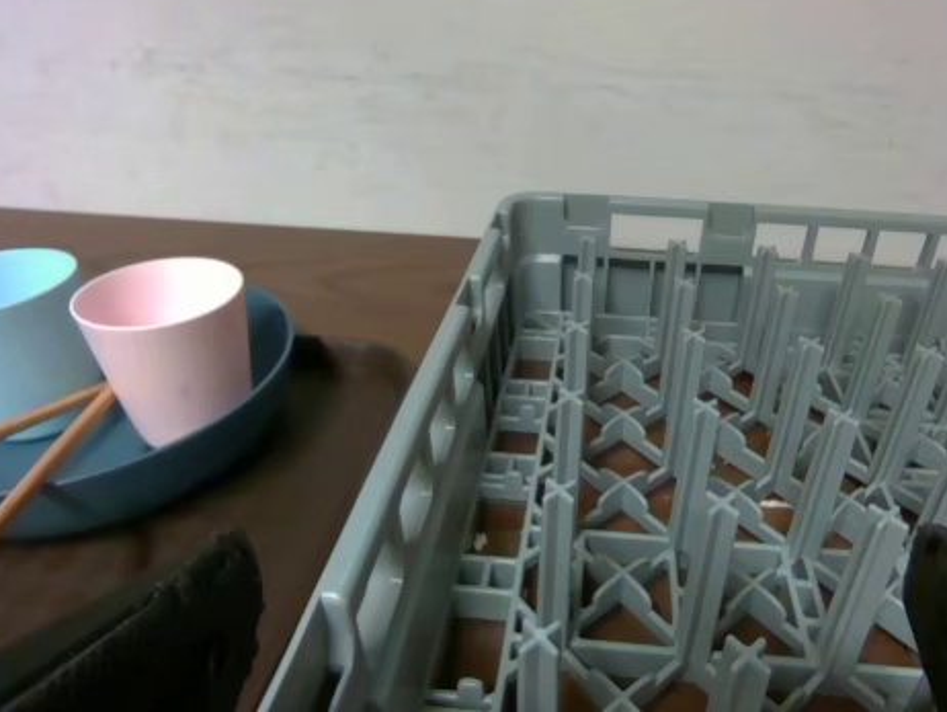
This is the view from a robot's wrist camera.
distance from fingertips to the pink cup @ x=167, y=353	27.3 cm.
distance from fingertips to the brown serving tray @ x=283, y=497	27.5 cm.
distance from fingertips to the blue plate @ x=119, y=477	26.4 cm.
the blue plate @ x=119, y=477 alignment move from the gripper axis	Left by 19.0 cm / down by 9.7 cm.
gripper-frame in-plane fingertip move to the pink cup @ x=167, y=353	Left by 18.2 cm / down by 5.8 cm.
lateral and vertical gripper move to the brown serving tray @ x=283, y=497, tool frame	Left by 14.2 cm / down by 13.6 cm.
